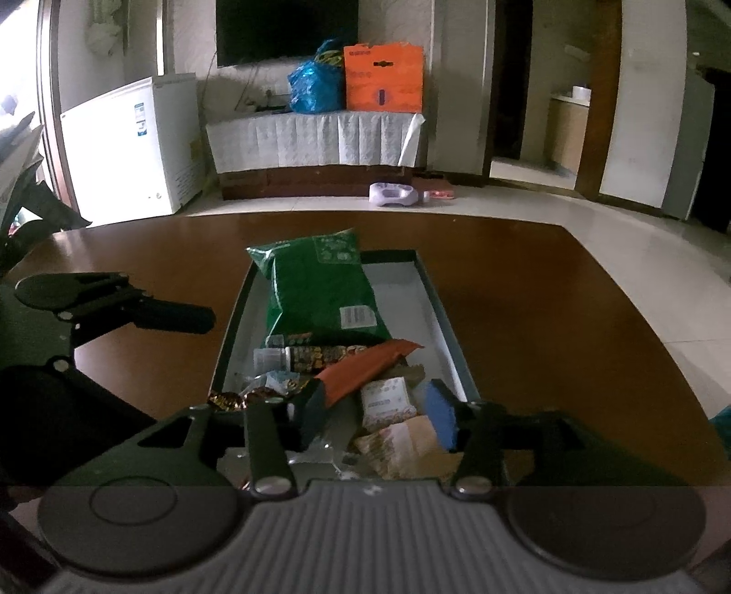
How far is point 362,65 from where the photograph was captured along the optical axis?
1618 millimetres

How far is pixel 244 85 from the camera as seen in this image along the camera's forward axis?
2064 millimetres

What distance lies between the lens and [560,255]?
508mm

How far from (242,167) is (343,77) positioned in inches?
34.21

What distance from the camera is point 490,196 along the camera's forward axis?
2.346 m

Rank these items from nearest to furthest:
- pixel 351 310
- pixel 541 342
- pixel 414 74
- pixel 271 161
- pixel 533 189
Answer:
pixel 351 310 < pixel 541 342 < pixel 414 74 < pixel 271 161 < pixel 533 189

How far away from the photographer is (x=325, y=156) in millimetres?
1967

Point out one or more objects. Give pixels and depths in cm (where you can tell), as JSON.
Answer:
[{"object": "tan packet", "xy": [402, 442], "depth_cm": 17.6}, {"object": "white printed packet", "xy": [388, 401], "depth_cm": 20.9}, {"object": "gold-labelled bottle", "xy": [311, 359], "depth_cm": 25.3}, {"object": "grey tray", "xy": [452, 347]}, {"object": "green bag", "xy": [320, 292], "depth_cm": 28.5}, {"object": "orange wrapper", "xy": [366, 365], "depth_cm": 21.8}]

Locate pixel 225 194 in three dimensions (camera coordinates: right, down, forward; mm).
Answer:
(-1024, -736, 2130)

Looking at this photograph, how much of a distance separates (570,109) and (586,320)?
3.798 meters

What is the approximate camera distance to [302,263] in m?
0.297

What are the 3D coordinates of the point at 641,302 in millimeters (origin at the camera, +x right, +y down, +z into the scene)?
(1416, 5, 1402)

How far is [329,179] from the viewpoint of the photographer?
2064 millimetres

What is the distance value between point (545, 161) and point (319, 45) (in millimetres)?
3079

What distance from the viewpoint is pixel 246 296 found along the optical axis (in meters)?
0.336

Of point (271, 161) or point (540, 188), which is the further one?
point (540, 188)

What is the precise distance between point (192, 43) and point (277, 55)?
2.607 ft

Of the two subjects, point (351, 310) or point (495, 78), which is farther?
point (495, 78)
